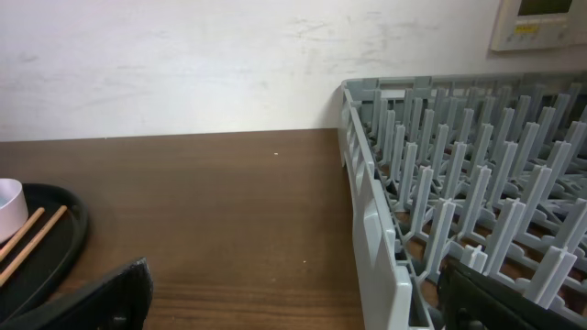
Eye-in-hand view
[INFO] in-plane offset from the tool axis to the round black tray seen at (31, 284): Left by 26.6 centimeters, then down by 16.7 centimeters.
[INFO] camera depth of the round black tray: 30.2 centimeters.
